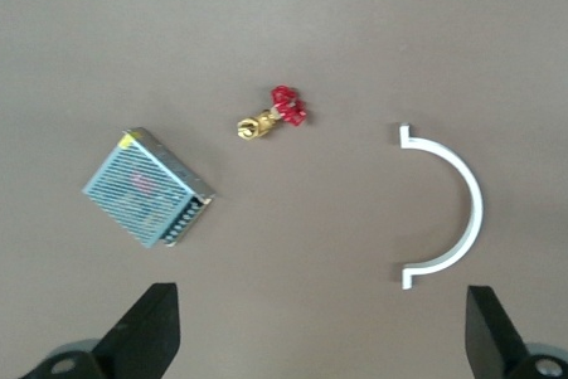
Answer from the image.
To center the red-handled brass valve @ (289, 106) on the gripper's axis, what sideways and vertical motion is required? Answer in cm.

left: 6 centimeters, up: 5 centimeters

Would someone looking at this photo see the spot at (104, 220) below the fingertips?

no

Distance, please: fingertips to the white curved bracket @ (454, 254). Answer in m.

0.44 meters

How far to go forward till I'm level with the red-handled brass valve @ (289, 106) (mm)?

396 millimeters

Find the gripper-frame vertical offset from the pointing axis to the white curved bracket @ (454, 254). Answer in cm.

down: 12 centimeters

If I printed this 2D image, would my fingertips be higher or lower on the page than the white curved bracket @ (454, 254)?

lower

